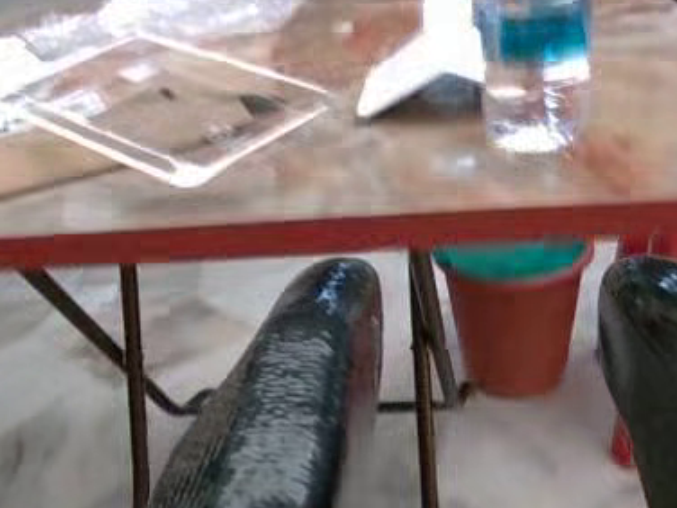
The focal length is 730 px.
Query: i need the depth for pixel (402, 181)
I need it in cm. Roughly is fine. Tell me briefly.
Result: Along the camera's viewing axis, pixel (402, 181) is 34 cm out.
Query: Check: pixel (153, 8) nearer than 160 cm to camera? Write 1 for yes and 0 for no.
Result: 1
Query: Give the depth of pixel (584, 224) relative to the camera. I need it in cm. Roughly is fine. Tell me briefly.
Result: The z-distance from the camera to pixel (584, 224) is 30 cm.
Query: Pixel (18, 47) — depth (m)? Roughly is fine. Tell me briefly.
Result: Pixel (18, 47) lies at roughly 0.62 m from the camera.
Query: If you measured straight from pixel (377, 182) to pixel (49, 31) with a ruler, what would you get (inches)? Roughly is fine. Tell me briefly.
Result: The 3D distance between pixel (377, 182) and pixel (49, 31) comes to 18 in.
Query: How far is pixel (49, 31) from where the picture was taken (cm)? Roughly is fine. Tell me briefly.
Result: Pixel (49, 31) sits 68 cm from the camera.
